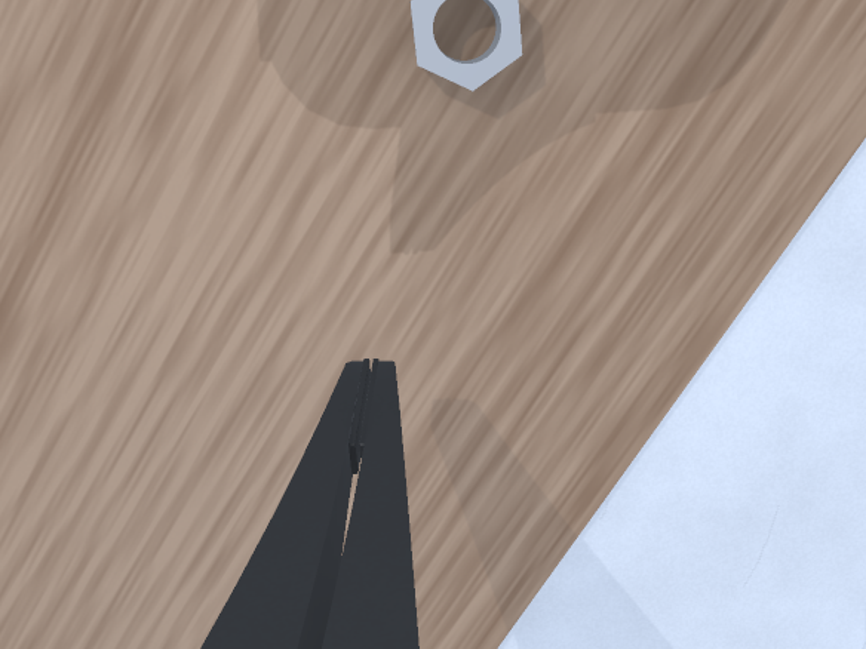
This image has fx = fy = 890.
Question: From fingertips to the spot at pixel 76,97, what's the distance? Roughly is fine.
Answer: 3in

Question: Relative to my fingertips, how far to the side is the nut located at 503,37? Roughly is fine.
Answer: Right 1in

Question: Would you say the spot at pixel 11,586 is left or right of the gripper?
Answer: Left

Question: How much up-down offset separates the nut located at 503,37 from the TCP's approach line in the tool frame? Roughly is fine.
Answer: Up 2in

Question: What tool-frame translation puts the tip on the spot at pixel 359,252? Roughly is fine.
Answer: Left 0in, up 0in, forward 1in

